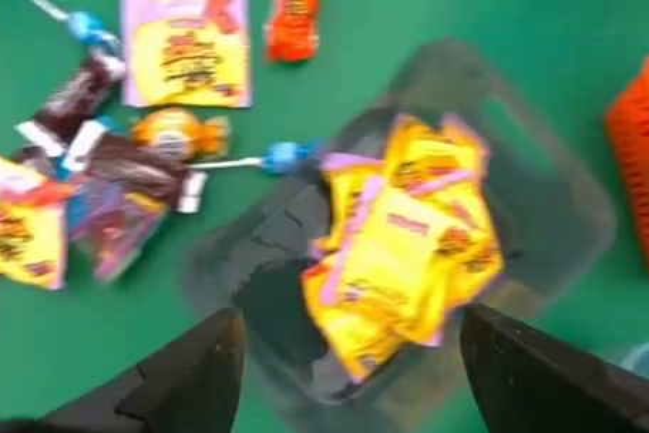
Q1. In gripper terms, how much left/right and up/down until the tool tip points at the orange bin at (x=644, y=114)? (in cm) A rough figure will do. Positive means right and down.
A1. +20, -4

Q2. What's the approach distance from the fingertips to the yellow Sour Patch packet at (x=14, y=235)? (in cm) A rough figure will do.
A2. 16

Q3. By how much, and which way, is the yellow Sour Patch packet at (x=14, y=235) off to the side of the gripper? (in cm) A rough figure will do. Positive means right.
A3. -18

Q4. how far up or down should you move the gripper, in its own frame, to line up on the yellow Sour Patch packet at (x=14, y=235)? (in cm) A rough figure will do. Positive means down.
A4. +3

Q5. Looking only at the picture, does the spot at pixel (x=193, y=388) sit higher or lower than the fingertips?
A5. lower

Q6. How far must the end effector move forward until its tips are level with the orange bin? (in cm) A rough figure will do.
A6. 20

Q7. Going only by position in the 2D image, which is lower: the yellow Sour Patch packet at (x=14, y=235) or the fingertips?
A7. the fingertips

